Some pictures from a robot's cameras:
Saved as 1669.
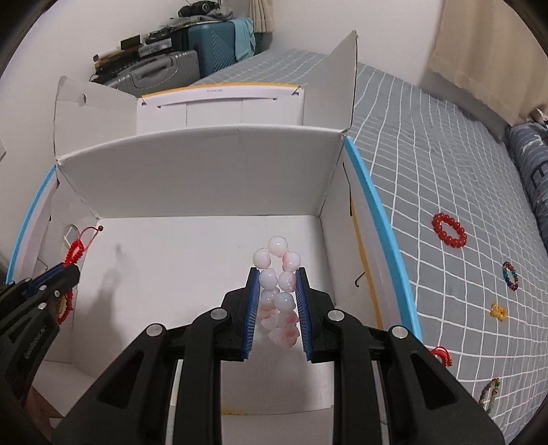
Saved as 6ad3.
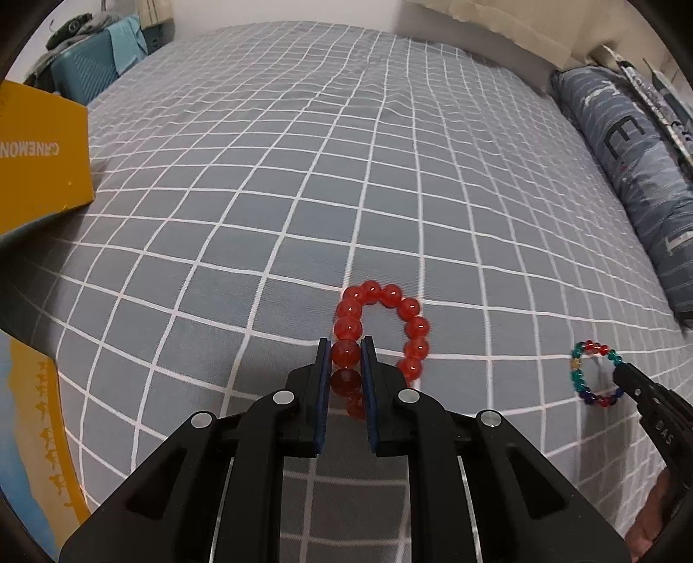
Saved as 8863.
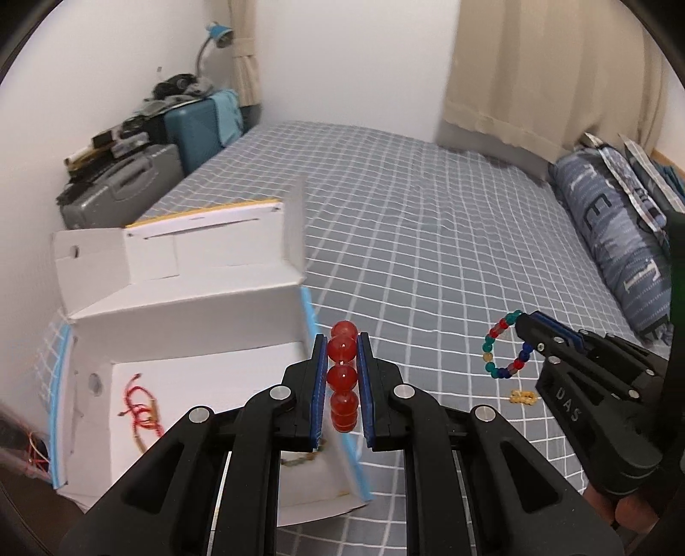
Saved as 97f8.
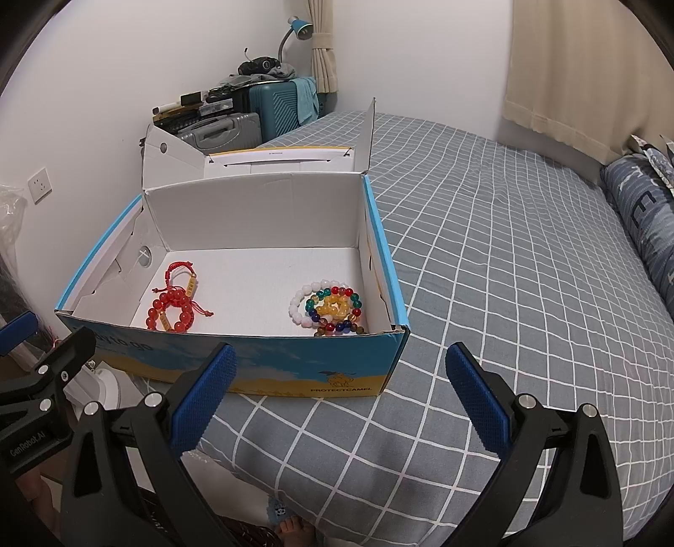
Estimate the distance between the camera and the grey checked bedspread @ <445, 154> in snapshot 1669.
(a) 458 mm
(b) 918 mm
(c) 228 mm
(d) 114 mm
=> a
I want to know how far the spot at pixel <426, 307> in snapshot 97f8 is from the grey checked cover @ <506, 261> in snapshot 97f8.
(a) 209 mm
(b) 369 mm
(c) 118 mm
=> a
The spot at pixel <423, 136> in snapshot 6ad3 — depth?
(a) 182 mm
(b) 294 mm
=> b
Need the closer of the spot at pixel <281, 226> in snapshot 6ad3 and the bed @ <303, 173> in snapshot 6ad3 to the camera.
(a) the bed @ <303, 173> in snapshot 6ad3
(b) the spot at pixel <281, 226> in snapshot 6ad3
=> b
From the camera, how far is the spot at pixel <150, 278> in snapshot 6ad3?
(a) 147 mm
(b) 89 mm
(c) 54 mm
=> a
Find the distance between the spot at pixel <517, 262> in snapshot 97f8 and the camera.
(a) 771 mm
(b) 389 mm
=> b
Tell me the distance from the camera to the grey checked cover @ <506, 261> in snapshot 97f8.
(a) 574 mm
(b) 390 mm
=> b
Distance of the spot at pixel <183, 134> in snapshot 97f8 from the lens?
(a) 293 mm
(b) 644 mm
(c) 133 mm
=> b
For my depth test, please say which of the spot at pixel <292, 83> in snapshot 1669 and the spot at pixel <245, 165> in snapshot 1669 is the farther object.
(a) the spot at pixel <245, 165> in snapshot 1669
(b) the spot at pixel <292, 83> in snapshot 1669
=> b
